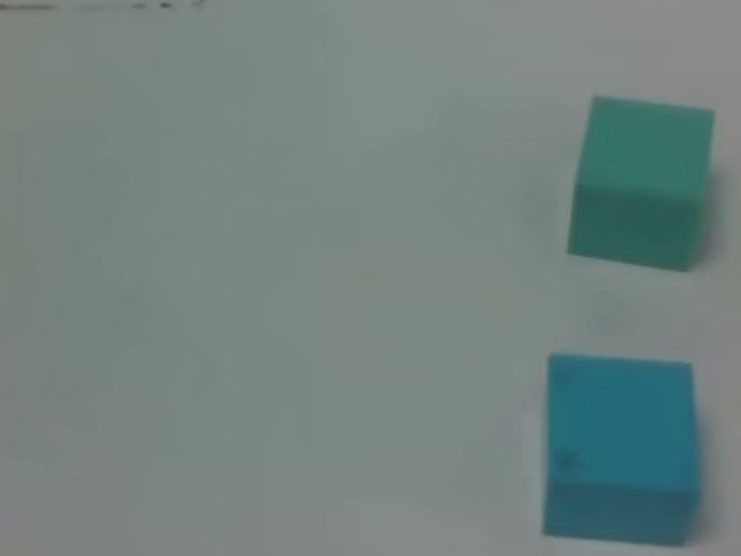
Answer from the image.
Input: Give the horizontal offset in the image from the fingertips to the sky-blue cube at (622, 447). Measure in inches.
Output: right 4.3 in
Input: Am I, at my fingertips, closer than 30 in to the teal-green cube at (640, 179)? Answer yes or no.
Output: yes
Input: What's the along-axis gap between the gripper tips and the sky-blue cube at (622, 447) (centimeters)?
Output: 18.4 cm
